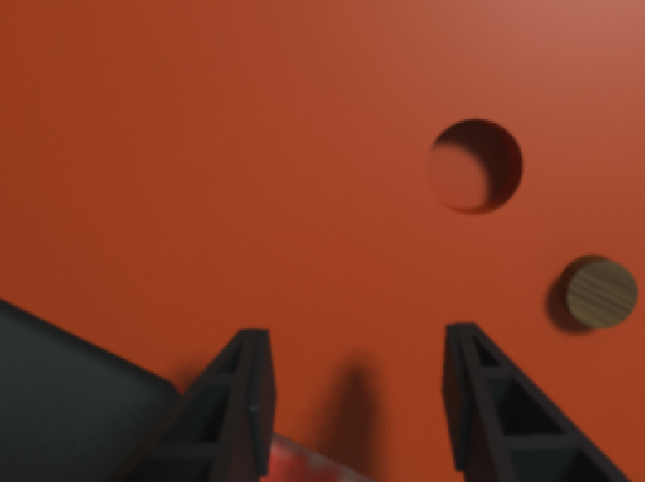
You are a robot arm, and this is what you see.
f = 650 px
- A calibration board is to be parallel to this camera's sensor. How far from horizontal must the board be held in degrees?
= 10
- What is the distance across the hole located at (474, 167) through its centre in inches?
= 0.9
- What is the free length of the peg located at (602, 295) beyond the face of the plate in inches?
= 0.3
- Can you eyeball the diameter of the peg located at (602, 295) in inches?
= 0.6
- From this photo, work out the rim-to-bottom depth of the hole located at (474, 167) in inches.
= 0.6
